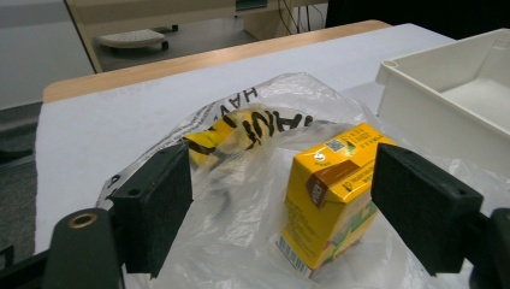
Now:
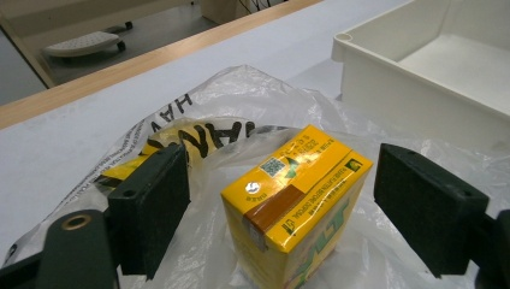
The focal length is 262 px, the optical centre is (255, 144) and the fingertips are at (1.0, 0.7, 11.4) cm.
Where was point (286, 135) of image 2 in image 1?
[340, 129]
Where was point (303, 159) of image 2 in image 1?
[359, 144]
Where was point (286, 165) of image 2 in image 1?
[346, 146]
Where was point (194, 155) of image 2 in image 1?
[265, 132]
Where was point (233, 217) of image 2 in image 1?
[299, 179]
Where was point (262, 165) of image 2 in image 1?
[327, 143]
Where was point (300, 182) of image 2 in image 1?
[356, 159]
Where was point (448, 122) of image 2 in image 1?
[478, 147]
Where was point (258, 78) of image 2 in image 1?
[314, 85]
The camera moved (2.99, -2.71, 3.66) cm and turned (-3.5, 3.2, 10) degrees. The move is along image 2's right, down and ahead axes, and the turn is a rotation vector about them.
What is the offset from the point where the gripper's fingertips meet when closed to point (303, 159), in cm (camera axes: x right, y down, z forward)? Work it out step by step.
Match in image 1: (359, 144)
Lens distortion: small
Without the rotation = (359, 144) rotated by (3.5, -3.2, -10) degrees = (340, 112)
Shift in y = 112 - 159 = -47 px
Pixels from centre = 112 - 144 = -32 px
Depth = (focal length * move down - pixels from centre * move ahead) / shift = (262 * (-2.71) - (-32) * 3.66) / (-47) = (-710.02 - (-117.12)) / (-47) = -592.9 / (-47) = 12.6 cm
Right of the camera = (x - centre x) * depth / focal length = (303 - 255) * 12.6 / 262 = 2.3 cm
Down from the camera = (y - centre y) * depth / focal length = (159 - 144) * 12.6 / 262 = 0.7 cm
From the fingertips = (right, down, depth) - fingertips = (2.3, 0.7, 12.6) - (1.0, 0.7, 11.4) = (1.3, 0.0, 1.2) cm
Between the fingers? maybe
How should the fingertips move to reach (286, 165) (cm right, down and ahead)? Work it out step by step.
Match in image 1: (346, 146)
Lens distortion: small
Without the rotation = (346, 146) rotated by (3.5, -3.2, -10) degrees = (328, 116)
Shift in y = 116 - 165 = -49 px
Pixels from centre = 116 - 144 = -28 px
Depth = (focal length * move down - pixels from centre * move ahead) / shift = (262 * (-2.71) - (-28) * 3.66) / (-49) = (-710.02 - (-102.48)) / (-49) = -607.54 / (-49) = 12.4 cm
Right of the camera = (x - centre x) * depth / focal length = (286 - 255) * 12.4 / 262 = 1.5 cm
Down from the camera = (y - centre y) * depth / focal length = (165 - 144) * 12.4 / 262 = 1.0 cm
From the fingertips = (right, down, depth) - fingertips = (1.5, 1.0, 12.4) - (1.0, 0.7, 11.4) = (0.5, 0.3, 1.0) cm
Between the fingers? maybe
